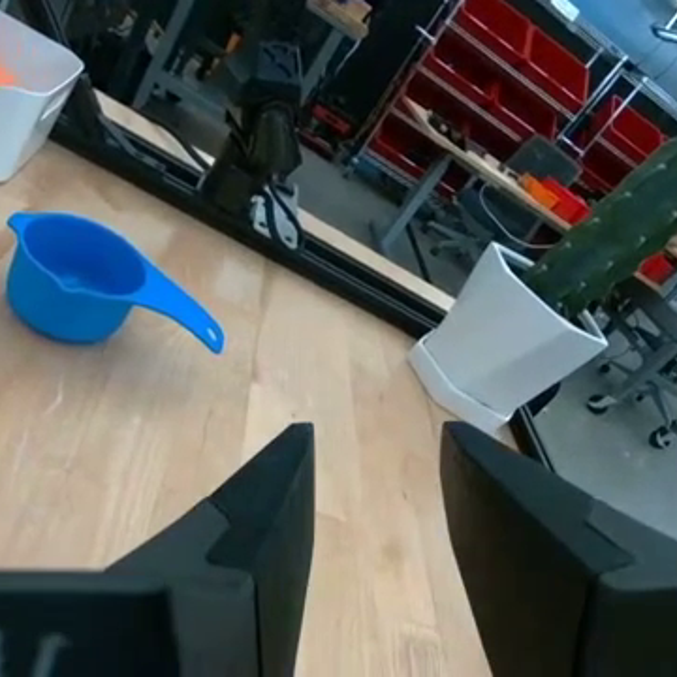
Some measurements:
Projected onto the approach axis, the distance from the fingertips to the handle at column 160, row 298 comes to 10.3 inches.
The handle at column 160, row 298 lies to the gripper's left.
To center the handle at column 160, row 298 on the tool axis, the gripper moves 4.2 inches left and 2.0 inches down.
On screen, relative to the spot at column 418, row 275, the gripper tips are lower.
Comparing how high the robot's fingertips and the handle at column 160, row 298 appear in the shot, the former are lower.
